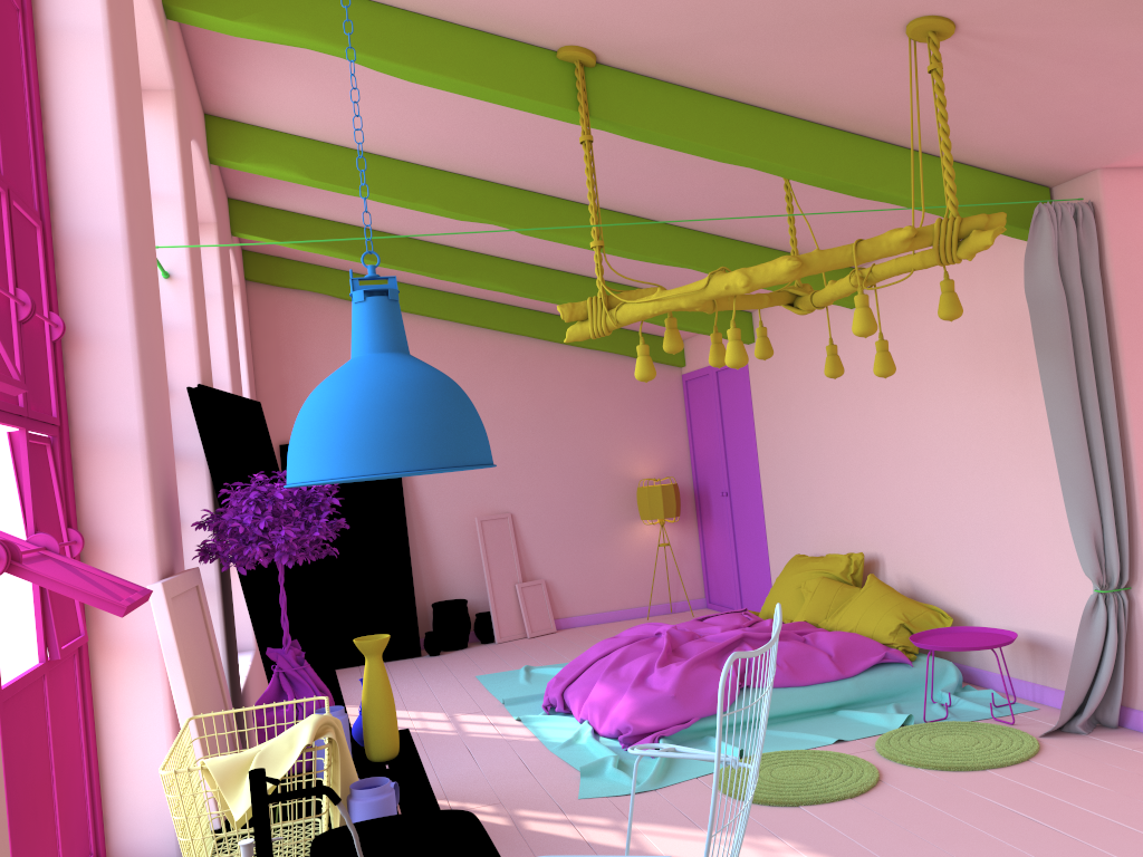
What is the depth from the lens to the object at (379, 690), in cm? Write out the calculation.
Edge pixels: (371, 635), (383, 762)
True size across the line of sight ≈ 40.5 cm
Size in the image = √((383 − 371)² + (762 − 635)²) = 128 px
Focal length ≈ 990 px
Depth = focal length × true size / size in the image = 990 × 40.5 / 128 = 313.2 cm
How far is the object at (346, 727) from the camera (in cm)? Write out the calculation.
Edge pixels: (314, 710), (350, 760)
True size across the line of sight ≈ 19.1 cm
Size in the image = √((350 − 314)² + (760 − 710)²) = 62 px
Depth = focal length × true size / size in the image = 990 × 19.1 / 62 = 305.0 cm
